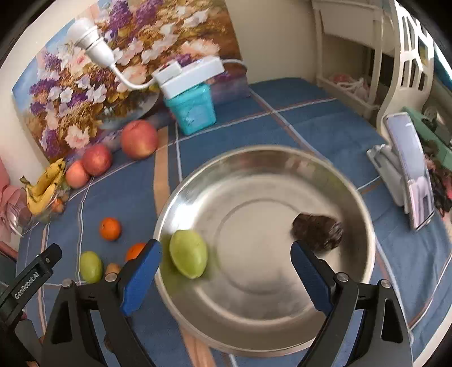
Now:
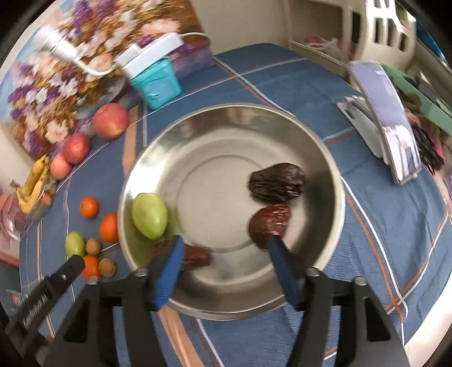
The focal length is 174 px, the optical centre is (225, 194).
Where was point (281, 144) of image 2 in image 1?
[320, 193]
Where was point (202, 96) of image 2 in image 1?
[239, 130]
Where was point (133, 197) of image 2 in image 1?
[171, 231]
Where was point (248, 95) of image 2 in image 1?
[286, 136]
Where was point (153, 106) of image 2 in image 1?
[187, 131]
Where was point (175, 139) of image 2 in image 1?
[215, 174]
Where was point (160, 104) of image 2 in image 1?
[194, 130]
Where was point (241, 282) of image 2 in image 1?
[277, 322]
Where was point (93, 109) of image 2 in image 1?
[120, 122]
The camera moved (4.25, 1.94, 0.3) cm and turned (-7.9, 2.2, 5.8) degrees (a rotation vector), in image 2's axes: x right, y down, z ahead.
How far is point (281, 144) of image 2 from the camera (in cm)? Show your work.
Match in image 1: (320, 193)
Lens distortion: too large to triangulate
Depth by eye ~ 18.8 cm
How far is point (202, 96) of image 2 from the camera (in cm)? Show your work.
Match in image 1: (239, 130)
Lens distortion: too large to triangulate
Depth by eye ~ 27.4 cm
